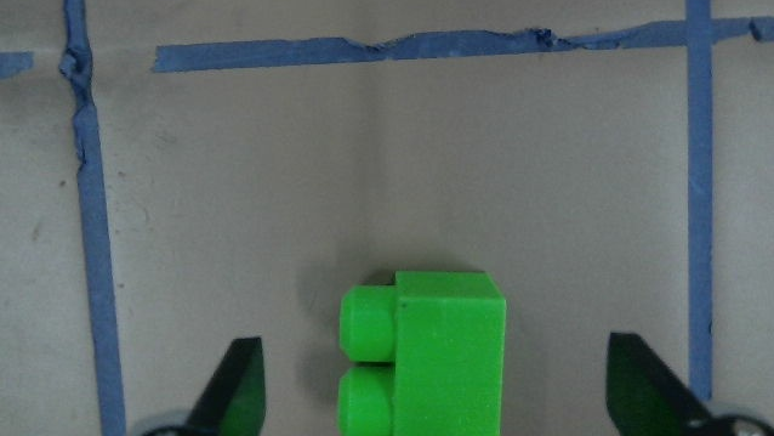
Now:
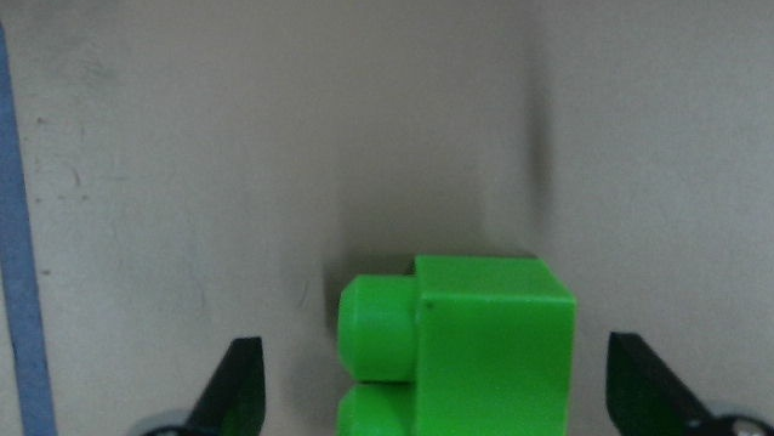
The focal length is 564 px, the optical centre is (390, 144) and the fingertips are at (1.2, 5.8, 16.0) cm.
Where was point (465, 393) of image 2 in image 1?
[429, 370]
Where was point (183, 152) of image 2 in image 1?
[225, 196]
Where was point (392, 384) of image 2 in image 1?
[378, 364]
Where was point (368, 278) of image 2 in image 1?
[360, 287]
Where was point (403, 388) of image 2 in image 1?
[386, 367]
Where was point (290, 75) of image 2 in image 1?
[304, 141]
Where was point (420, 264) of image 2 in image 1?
[398, 276]
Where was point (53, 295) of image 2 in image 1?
[126, 303]
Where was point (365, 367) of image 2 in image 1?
[359, 352]
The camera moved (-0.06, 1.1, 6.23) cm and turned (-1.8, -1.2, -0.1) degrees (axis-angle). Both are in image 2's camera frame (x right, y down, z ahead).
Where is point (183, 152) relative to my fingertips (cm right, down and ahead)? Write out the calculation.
In image 1: (225, 196)
Lens distortion: small
Without the rotation = (225, 196) rotated by (1.8, 1.2, 0.1) degrees = (238, 178)
Parallax in x = 238 - 183 = 55 px
Pixels from centre = 238 - 390 = -152 px
Depth = (focal length · move right - pixels from centre · move ahead) / parallax = (564 · (-0.06) - (-152) · 6.23) / 55 = (-33.84 - (-946.96)) / 55 = 913.12 / 55 = 16.6 cm
Right of the camera = (x - centre x) · depth / focal length = (183 - 390) · 16.6 / 564 = -6.1 cm
Down from the camera = (y - centre y) · depth / focal length = (152 - 144) · 16.6 / 564 = 0.2 cm
From the fingertips = (right, down, depth) - fingertips = (-6.1, 0.2, 16.6) - (1.2, 5.8, 16.0) = (-7.3, -5.6, 0.6) cm
Between the fingers? no
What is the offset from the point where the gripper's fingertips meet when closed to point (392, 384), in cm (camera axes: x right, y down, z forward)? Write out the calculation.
In image 1: (378, 364)
Lens distortion: small
Without the rotation = (378, 364) rotated by (1.8, 1.2, 0.1) degrees = (390, 344)
Parallax in y = 344 - 384 = -40 px
Pixels from centre = 344 - 144 = 200 px
Depth = (focal length · move down - pixels from centre · move ahead) / parallax = (564 · 1.1 - 200 · 6.23) / (-40) = (620.4 - 1246) / (-40) = -625.6 / (-40) = 15.6 cm
Right of the camera = (x - centre x) · depth / focal length = (392 - 390) · 15.6 / 564 = 0.1 cm
Down from the camera = (y - centre y) · depth / focal length = (384 - 144) · 15.6 / 564 = 6.6 cm
From the fingertips = (right, down, depth) - fingertips = (0.1, 6.6, 15.6) - (1.2, 5.8, 16.0) = (-1.1, 0.8, -0.4) cm
Between the fingers? yes
